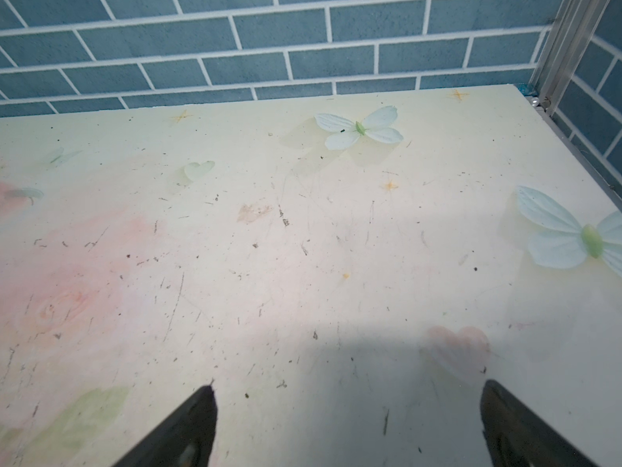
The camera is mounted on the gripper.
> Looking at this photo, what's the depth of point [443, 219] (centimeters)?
21.4 centimeters
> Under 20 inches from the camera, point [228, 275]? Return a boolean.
True
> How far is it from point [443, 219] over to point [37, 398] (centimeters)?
29.7 centimeters
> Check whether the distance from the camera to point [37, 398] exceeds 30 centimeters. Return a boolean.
False
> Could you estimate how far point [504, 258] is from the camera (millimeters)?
182 millimeters
